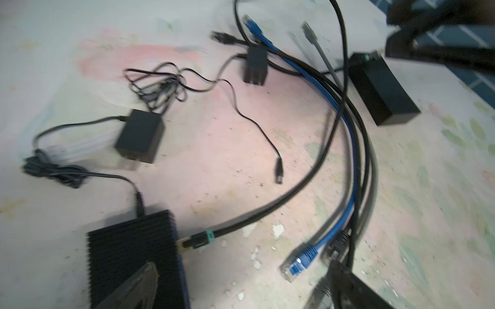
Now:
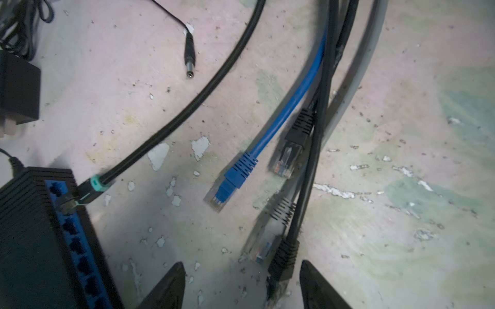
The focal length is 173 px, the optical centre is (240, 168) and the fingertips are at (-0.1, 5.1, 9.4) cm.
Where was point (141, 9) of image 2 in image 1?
[250, 127]
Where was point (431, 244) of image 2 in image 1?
out of view
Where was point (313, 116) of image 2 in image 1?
[348, 236]
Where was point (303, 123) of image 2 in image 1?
[343, 239]
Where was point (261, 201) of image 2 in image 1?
[313, 280]
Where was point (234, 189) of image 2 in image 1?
[302, 268]
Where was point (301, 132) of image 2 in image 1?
[342, 244]
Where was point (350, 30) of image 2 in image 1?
[364, 198]
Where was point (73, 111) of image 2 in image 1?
[185, 169]
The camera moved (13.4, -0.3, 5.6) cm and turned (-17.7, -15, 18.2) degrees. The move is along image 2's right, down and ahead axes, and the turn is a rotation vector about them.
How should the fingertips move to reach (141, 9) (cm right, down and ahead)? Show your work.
Match in image 1: (250, 127)
Lens distortion: small
Without the rotation = (250, 127) rotated by (17.7, 15, -18.2) degrees = (276, 52)
Disparity in x = 276 - 141 = 135 px
Pixels from centre = 276 - 240 = 36 px
Depth = (focal length × move right - pixels from centre × move ahead) / disparity = (173 × 13.4 - 36 × 5.6) / 135 = (2318.2 - 201.6) / 135 = 2116.6 / 135 = 15.7 cm
Right of the camera ≈ -9.0 cm
Down from the camera ≈ -13.5 cm
Offset = (right, down, depth) - fingertips = (-9.0, -13.5, 15.7) - (-0.1, 5.1, 9.4) = (-8.9, -18.6, 6.3) cm
Is that point where the fingertips would close? no
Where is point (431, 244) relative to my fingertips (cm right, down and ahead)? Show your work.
Match in image 1: out of view, so can't triangulate
Depth ≈ 10.1 cm
Right of the camera ≈ 11.2 cm
Down from the camera ≈ 4.1 cm
Offset = (right, down, depth) - fingertips = (11.2, 4.1, 10.1) - (-0.1, 5.1, 9.4) = (11.3, -1.0, 0.7) cm
Is that point where the fingertips would close? no
